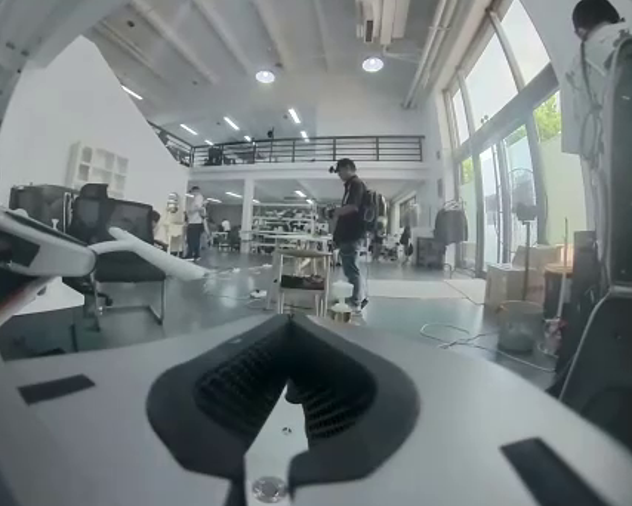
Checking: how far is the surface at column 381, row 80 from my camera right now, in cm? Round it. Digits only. 509
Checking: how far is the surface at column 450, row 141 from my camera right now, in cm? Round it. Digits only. 422
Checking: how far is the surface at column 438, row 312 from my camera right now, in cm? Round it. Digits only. 227
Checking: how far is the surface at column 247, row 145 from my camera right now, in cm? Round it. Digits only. 610
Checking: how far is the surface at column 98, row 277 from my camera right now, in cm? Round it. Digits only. 112
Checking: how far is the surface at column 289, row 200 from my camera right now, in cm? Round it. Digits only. 667
